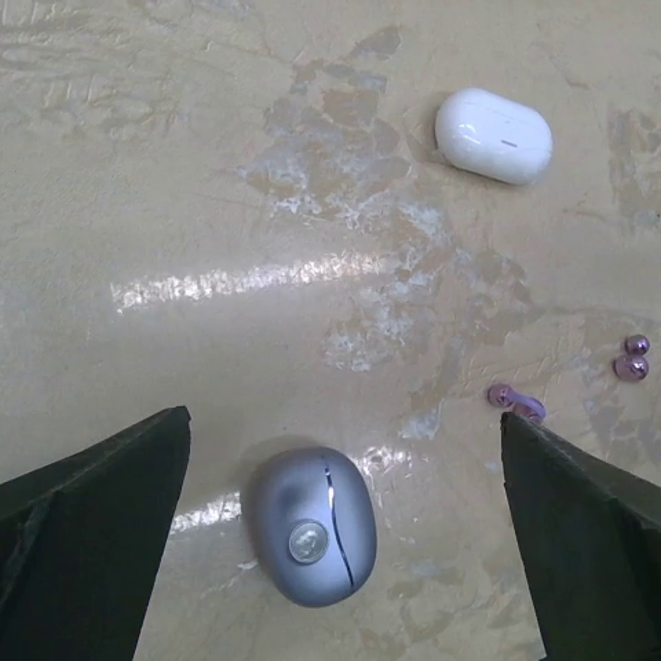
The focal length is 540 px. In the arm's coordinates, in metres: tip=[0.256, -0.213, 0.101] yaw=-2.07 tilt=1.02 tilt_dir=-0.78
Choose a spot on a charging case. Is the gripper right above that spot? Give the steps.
Charging case: pixel (493, 137)
Where the gripper would land: (264, 414)
Error right in the image ≈ 0.102 m
Error up in the image ≈ 0.133 m
Image right, in the arm's axes = (cos(yaw), sin(yaw)) = (cos(-2.07), sin(-2.07)) = (-0.479, -0.878)
Image up, in the arm's axes = (-sin(yaw), cos(yaw)) = (0.878, -0.479)
Move = error right · image right + error up · image up = 0.102 · (-0.479, -0.878) + 0.133 · (0.878, -0.479) = (0.068, -0.153) m
Target = tip + move = (0.256, -0.213) + (0.068, -0.153) = (0.324, -0.366) m
Length of the move = √(0.068² + (-0.153)²) = 0.167 m
Lined up (within 0.02 m)? 0.167 ≥ 0.02, so no
